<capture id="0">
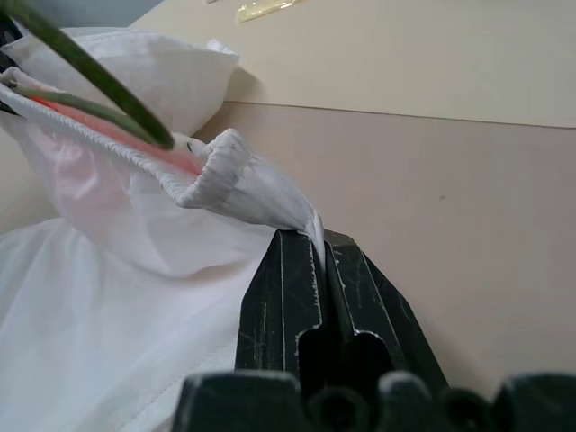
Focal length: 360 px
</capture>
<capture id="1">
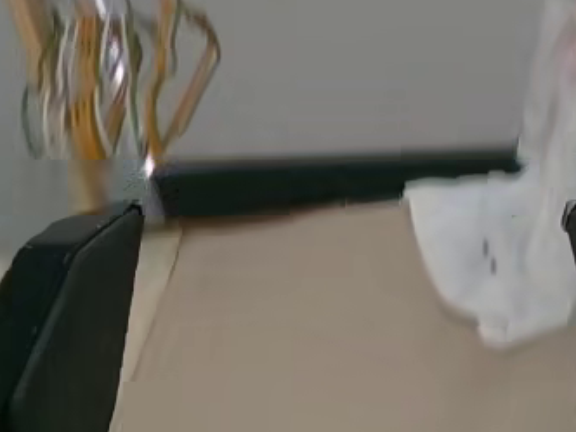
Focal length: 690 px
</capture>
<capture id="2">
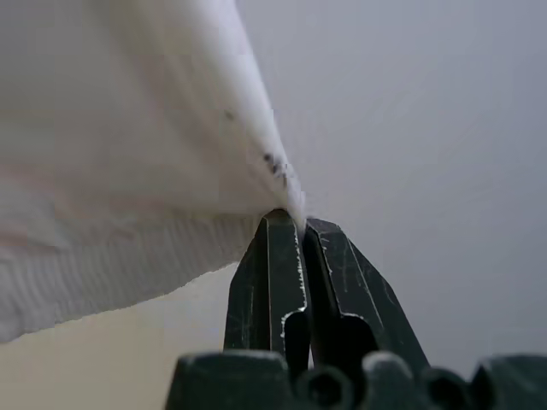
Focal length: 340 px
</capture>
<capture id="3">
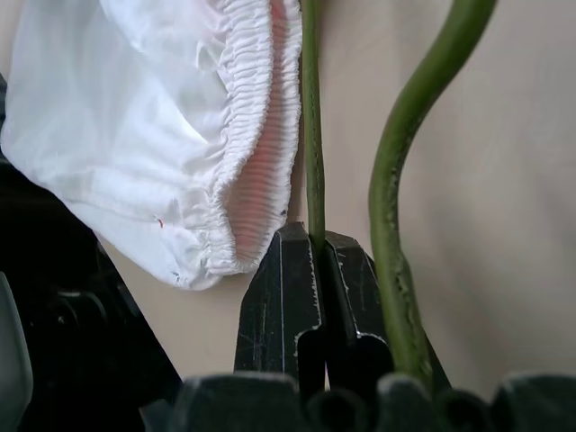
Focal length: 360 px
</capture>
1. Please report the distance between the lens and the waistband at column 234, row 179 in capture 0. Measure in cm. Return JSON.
{"estimate_cm": 8.0}
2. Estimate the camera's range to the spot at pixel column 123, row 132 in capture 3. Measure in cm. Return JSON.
{"estimate_cm": 22.7}
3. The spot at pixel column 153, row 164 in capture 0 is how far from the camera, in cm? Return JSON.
{"estimate_cm": 8.9}
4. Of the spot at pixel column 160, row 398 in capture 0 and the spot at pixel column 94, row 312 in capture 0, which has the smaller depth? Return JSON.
{"estimate": "spot at pixel column 160, row 398 in capture 0"}
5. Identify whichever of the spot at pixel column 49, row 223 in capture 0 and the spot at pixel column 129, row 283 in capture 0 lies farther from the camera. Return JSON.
{"estimate": "spot at pixel column 49, row 223 in capture 0"}
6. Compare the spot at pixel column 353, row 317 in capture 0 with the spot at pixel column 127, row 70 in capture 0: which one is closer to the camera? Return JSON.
{"estimate": "spot at pixel column 353, row 317 in capture 0"}
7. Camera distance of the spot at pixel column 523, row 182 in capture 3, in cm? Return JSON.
{"estimate_cm": 11.5}
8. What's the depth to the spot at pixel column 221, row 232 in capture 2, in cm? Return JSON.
{"estimate_cm": 10.7}
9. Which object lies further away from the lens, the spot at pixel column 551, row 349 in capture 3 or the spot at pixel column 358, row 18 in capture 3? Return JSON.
{"estimate": "spot at pixel column 358, row 18 in capture 3"}
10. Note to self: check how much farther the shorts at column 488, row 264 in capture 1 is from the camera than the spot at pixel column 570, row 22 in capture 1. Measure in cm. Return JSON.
{"estimate_cm": 7.9}
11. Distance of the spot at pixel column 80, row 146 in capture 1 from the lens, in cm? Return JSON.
{"estimate_cm": 60.7}
